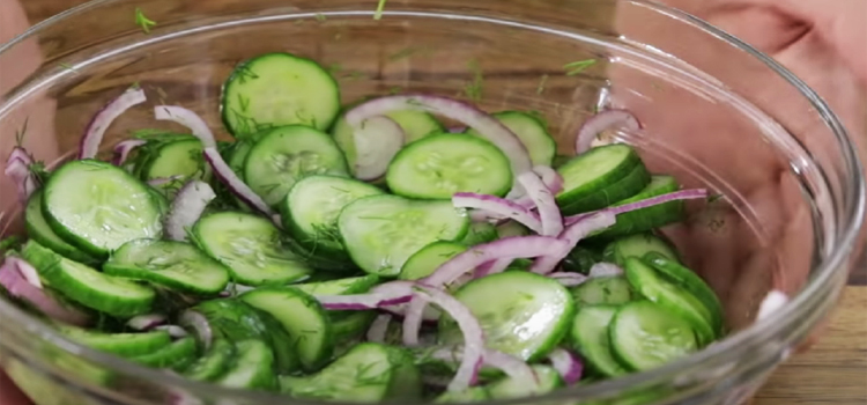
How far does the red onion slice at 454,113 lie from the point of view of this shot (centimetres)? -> 56.1
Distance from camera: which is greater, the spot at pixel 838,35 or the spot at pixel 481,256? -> spot at pixel 838,35
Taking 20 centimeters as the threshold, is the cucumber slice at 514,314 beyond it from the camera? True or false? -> True
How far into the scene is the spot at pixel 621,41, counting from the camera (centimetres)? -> 57.8
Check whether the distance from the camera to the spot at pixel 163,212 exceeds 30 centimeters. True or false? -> True
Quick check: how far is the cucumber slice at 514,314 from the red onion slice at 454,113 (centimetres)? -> 12.8
